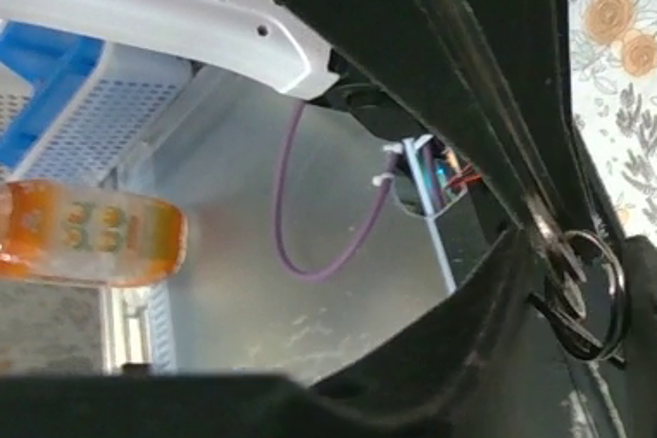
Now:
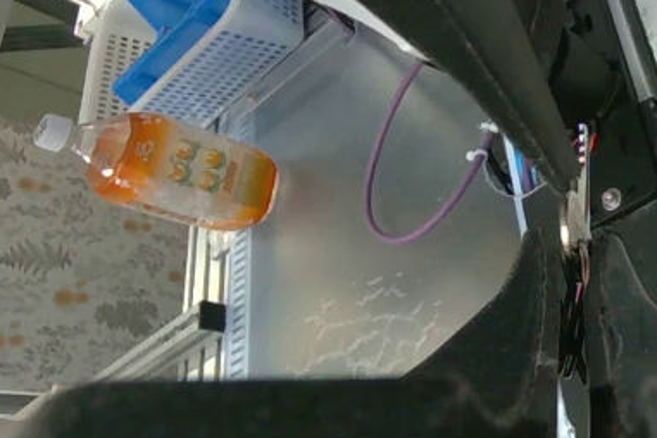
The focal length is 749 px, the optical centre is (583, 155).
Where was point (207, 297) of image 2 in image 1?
[130, 358]
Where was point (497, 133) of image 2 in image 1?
[402, 153]
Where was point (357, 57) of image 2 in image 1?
[249, 90]
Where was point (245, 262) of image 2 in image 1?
[165, 316]
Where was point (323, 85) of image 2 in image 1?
[218, 122]
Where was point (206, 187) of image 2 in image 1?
[107, 248]
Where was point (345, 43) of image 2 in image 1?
[234, 78]
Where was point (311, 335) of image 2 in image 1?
hidden
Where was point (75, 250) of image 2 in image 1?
out of view
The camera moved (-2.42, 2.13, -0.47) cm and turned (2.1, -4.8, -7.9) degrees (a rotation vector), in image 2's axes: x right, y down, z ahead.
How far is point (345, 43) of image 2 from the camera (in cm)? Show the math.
In image 1: (234, 78)
Lens distortion: small
Without the rotation = (234, 78) rotated by (-2.1, 4.8, 7.9) degrees = (320, 67)
Parallax in x = 320 - 345 = -25 px
Pixels from centre = 320 - 583 = -263 px
Depth = (focal length * move right - pixels from centre * move ahead) / parallax = (749 * (-2.42) - (-263) * (-0.47)) / (-25) = (-1812.58 - 123.61) / (-25) = -1936.19 / (-25) = 77.4 cm
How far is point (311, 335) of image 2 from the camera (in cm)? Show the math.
In image 1: hidden, so can't triangulate
Depth: about 65.0 cm
